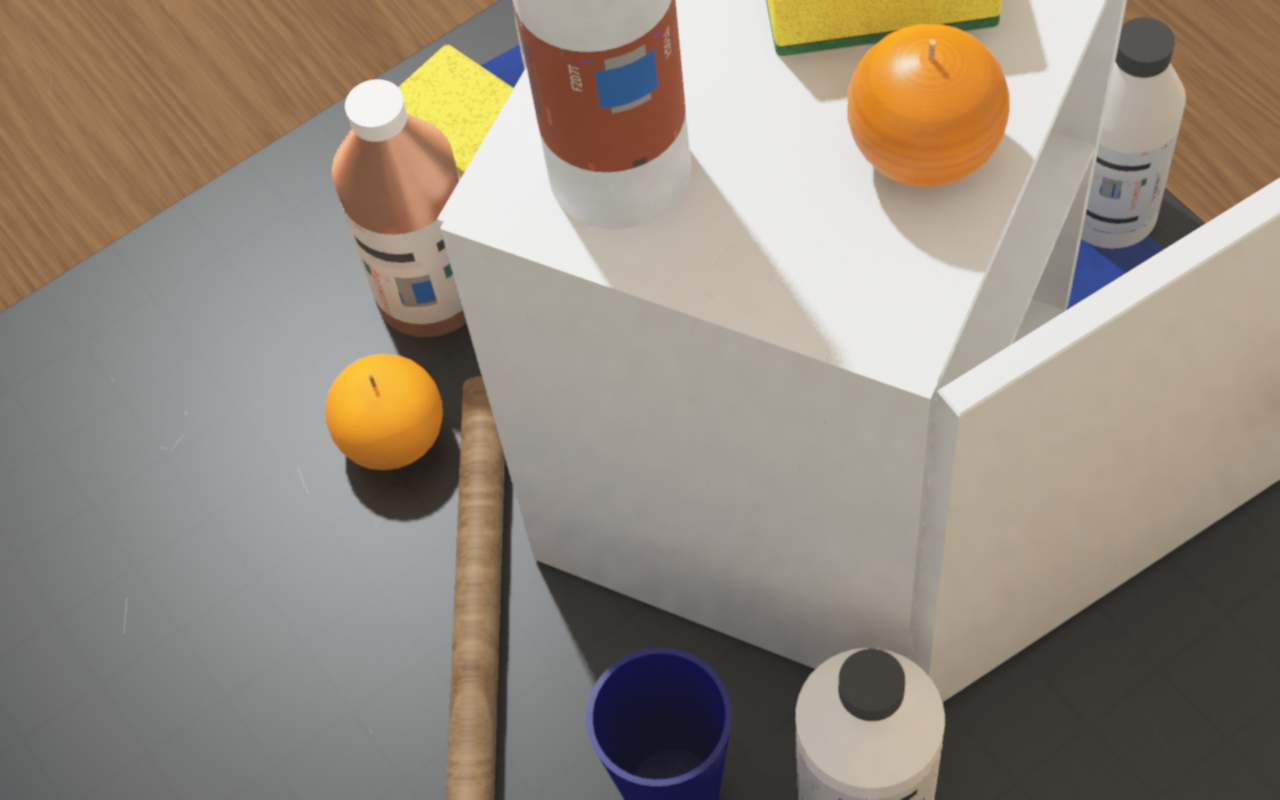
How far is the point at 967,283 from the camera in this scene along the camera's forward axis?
834mm

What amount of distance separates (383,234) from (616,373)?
26.9cm

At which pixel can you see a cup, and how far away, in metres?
[661, 725], 1.063 metres

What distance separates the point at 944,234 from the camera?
0.846 m

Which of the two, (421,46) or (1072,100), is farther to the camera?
(421,46)

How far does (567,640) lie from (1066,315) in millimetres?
400

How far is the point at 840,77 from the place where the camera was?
2.916ft

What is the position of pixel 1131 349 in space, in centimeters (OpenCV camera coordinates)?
(20.1, -2.1, 85.7)

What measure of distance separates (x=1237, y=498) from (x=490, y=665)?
1.331ft

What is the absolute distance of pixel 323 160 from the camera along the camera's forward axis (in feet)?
4.245

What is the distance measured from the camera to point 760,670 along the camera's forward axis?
110.8cm

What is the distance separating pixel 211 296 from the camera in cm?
125.1

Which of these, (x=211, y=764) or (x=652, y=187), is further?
(x=211, y=764)

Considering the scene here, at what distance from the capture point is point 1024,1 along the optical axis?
0.901 m

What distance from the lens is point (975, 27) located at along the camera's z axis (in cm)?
89.3

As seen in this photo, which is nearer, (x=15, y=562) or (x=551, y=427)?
(x=551, y=427)

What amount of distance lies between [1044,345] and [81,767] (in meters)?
0.581

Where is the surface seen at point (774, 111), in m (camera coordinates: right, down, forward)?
(0.057, -0.122, 0.883)
